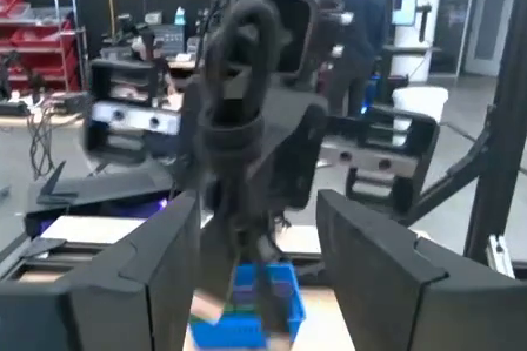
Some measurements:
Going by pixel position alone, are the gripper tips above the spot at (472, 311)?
yes
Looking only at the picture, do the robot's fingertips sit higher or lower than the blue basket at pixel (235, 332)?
higher
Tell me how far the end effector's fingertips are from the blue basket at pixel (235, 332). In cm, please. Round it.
~42 cm
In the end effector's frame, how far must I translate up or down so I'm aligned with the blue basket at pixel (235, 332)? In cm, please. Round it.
32 cm down
